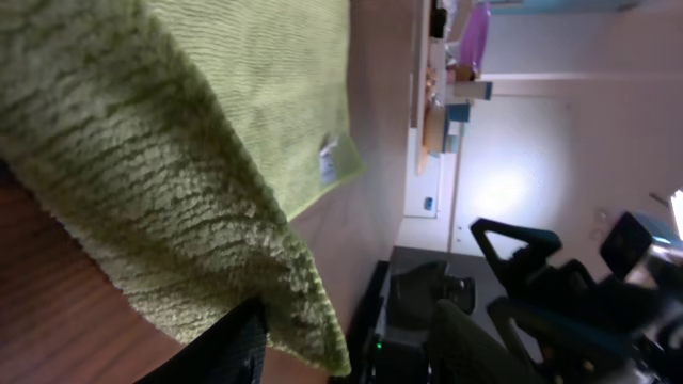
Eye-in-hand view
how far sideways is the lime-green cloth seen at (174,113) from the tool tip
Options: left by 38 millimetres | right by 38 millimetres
left by 38 millimetres
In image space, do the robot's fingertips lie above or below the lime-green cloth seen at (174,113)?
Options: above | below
below
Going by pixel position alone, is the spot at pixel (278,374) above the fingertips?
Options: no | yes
no
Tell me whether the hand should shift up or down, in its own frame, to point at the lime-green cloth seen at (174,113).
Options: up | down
up
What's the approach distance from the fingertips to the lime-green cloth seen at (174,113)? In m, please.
0.008 metres
